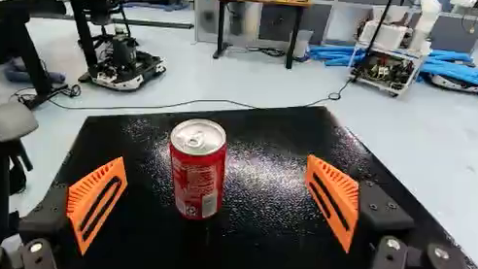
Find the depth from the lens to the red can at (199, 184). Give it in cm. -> 22.8 cm
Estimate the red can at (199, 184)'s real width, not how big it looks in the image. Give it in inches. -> 2.1 in
